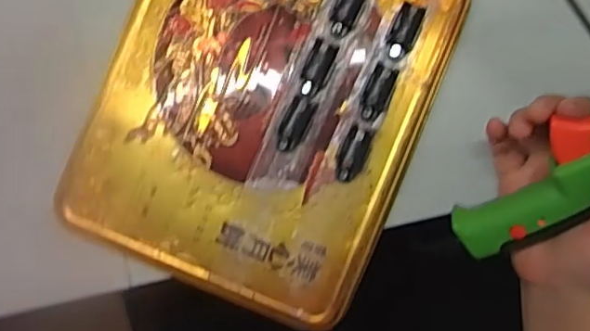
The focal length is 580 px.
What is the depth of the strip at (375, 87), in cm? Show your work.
Opposite edges: (408, 2), (334, 181)
True span ~ 11.6 cm
Span in pixels = sqrt((408 - 334)**2 + (181 - 2)**2) = 194 px
Depth = focal length * true span / span in pixels = 580 * 11.6 / 194 = 34.7 cm
